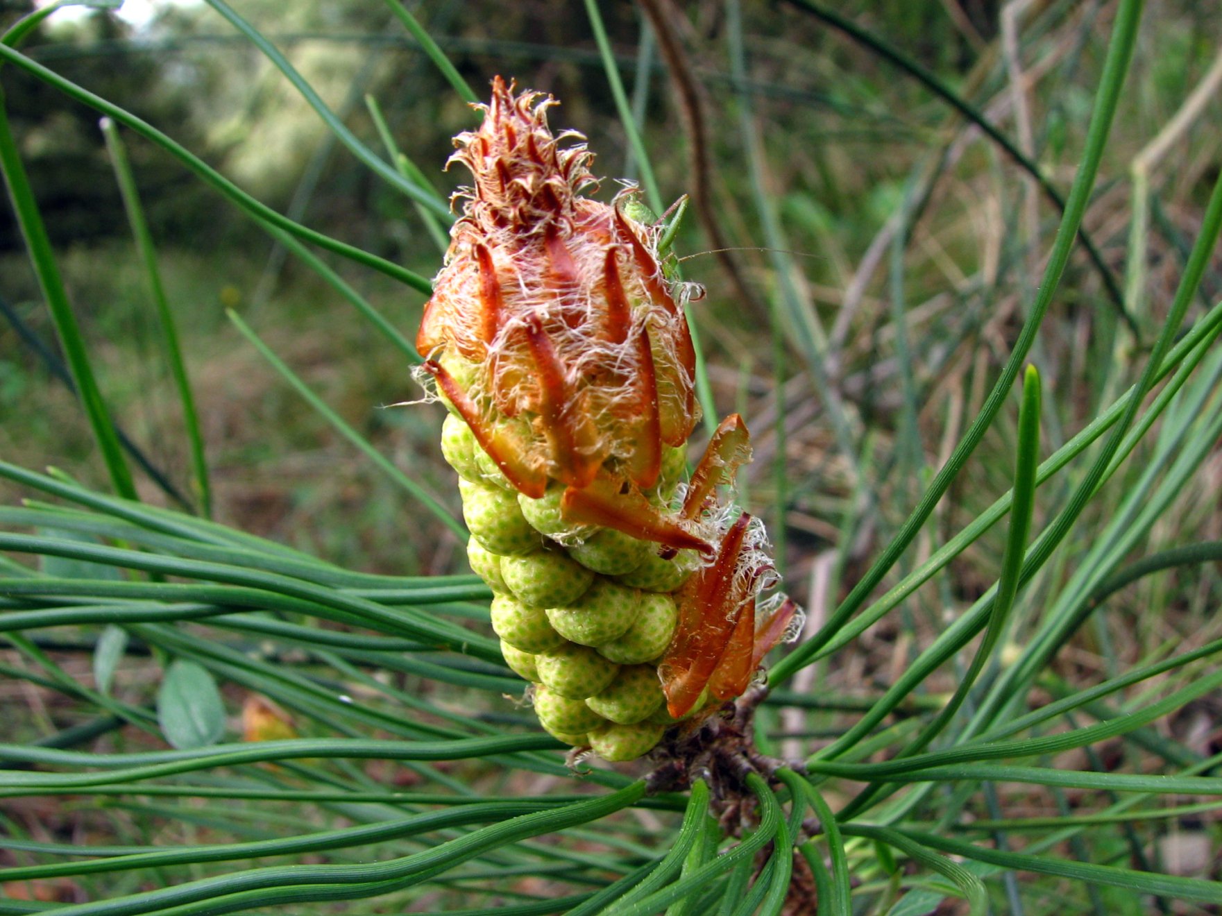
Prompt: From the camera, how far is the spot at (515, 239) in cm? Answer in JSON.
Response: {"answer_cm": 10.2}

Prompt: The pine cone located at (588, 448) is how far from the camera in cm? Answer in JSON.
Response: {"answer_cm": 9.9}

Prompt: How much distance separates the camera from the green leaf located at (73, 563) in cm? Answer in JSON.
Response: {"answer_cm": 15.5}

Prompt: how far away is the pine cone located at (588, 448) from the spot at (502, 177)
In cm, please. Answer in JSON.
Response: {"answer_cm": 2.3}

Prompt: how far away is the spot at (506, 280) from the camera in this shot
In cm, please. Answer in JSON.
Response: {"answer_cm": 10.1}

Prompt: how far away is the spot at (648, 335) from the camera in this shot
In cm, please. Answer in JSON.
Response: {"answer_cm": 9.9}

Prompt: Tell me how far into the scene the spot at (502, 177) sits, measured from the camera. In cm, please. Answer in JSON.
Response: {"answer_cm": 10.0}

